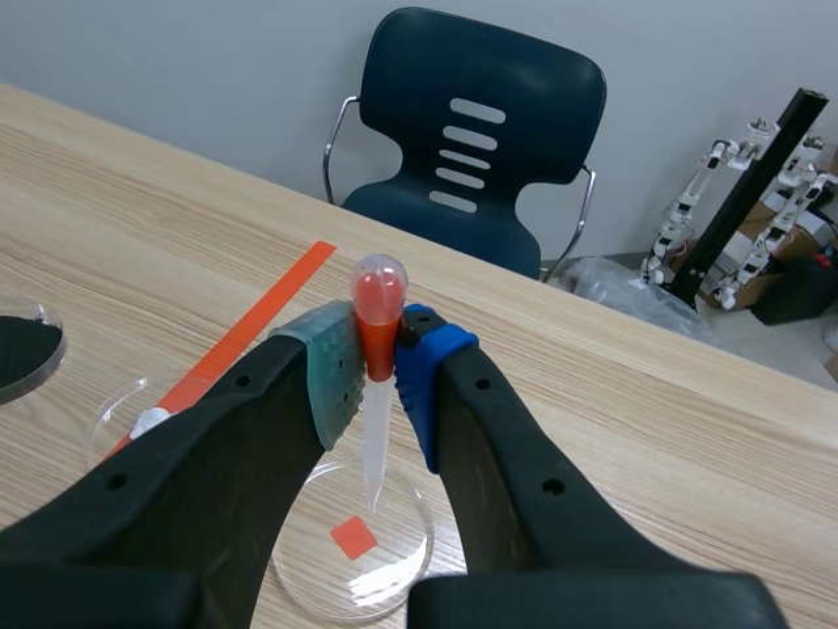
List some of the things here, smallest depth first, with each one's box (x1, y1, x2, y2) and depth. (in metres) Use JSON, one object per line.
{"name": "clear petri dish", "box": [272, 460, 435, 624], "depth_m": 0.281}
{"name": "small red square", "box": [330, 516, 377, 561], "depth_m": 0.291}
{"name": "white cotton ball", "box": [130, 408, 172, 440], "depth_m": 0.303}
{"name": "clear petri dish", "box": [84, 377, 212, 469], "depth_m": 0.316}
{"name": "clear petri dish", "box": [0, 296, 67, 405], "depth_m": 0.337}
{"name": "red tape strip", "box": [107, 241, 337, 457], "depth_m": 0.368}
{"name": "dark blue chair", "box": [322, 8, 606, 282], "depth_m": 0.992}
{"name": "clear plastic bag", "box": [560, 257, 718, 345], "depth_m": 1.618}

